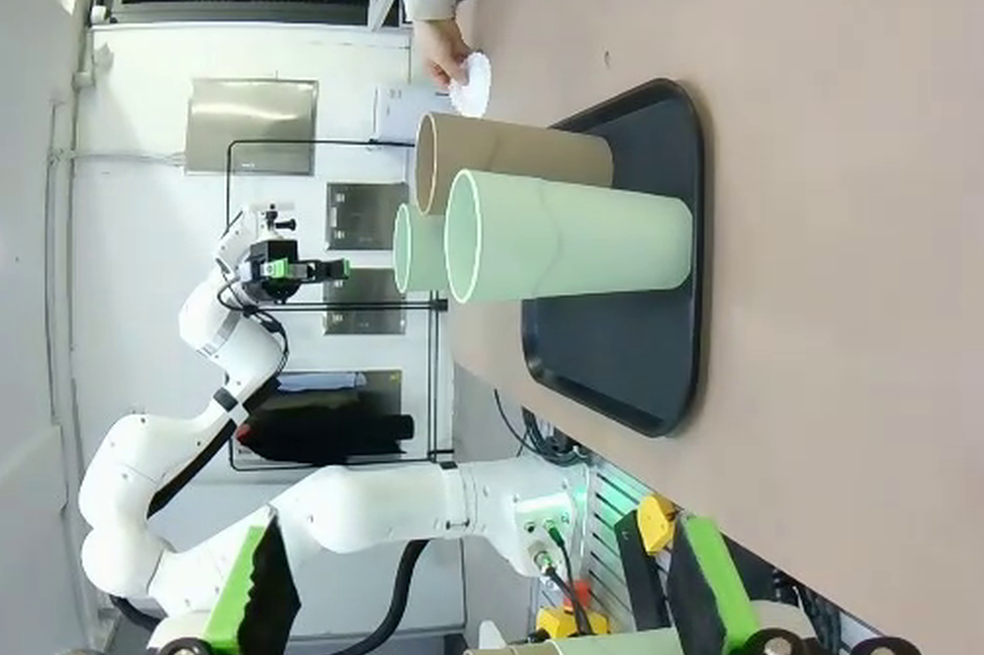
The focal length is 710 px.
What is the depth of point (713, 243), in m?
0.45
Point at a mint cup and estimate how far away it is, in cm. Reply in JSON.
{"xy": [525, 237], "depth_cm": 42.4}
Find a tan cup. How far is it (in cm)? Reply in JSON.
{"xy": [454, 143], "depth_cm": 53.9}
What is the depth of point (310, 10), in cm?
420.9
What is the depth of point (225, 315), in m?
1.05
